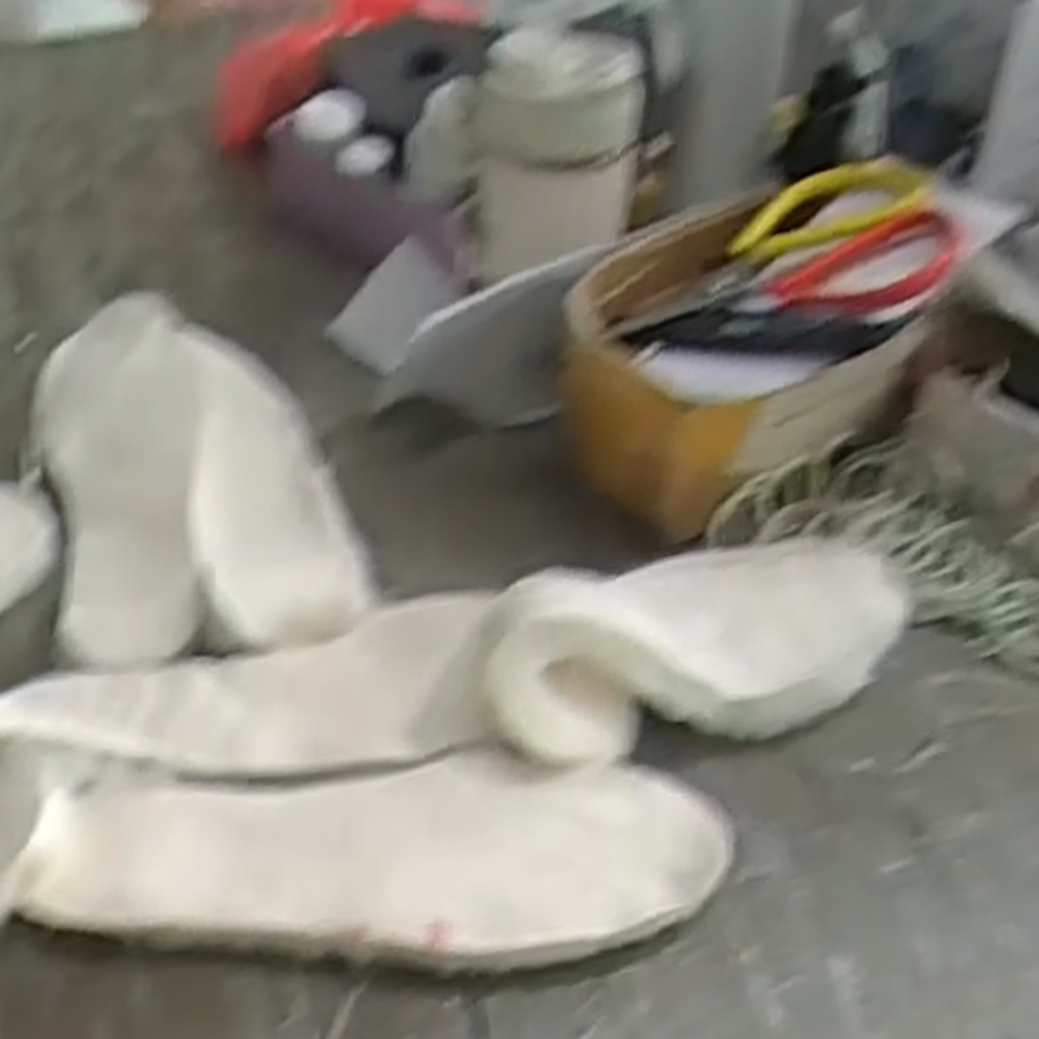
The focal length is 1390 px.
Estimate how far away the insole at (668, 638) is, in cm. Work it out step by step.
Edges: (480, 673), (910, 616)
Actual size ≈ 19.1 cm
Size in pixels = √((910 - 480)² + (673 - 616)²) = 434 px
Distance = focal length · actual size / size in pixels = 1390 · 19.1 / 434 = 61.2 cm
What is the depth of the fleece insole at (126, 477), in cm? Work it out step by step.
Edges: (121, 295), (119, 667)
Actual size ≈ 19.1 cm
Size in pixels = √((121 - 119)² + (667 - 295)²) = 372 px
Distance = focal length · actual size / size in pixels = 1390 · 19.1 / 372 = 71.4 cm
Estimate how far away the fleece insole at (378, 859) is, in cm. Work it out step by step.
Edges: (30, 859), (730, 859)
Actual size ≈ 27.9 cm
Size in pixels = 730 - 30 = 700 px
Distance = focal length · actual size / size in pixels = 1390 · 27.9 / 700 = 55.4 cm
